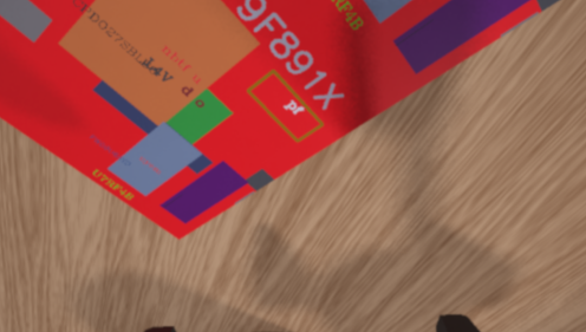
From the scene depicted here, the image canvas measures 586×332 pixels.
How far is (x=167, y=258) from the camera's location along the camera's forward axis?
224mm

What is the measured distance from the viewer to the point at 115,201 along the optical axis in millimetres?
199

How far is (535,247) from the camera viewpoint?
0.202 m

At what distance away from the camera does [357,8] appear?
0.101m

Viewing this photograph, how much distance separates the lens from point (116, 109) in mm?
124

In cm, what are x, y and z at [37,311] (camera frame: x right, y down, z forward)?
(-16.2, 9.3, 26.5)

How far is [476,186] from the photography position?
17.9 centimetres

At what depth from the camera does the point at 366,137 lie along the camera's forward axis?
0.167 metres

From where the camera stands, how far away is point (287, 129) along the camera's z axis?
124mm

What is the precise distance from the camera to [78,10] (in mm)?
106
